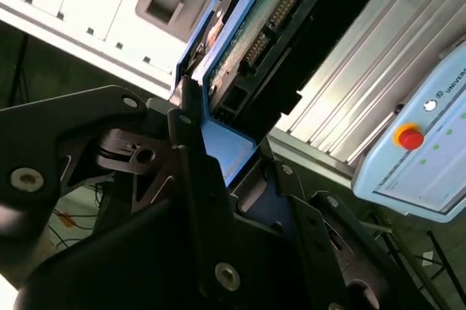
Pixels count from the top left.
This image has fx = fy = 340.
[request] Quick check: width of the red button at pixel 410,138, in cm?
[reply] 3.1
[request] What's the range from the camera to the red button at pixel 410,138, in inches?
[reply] 17.7
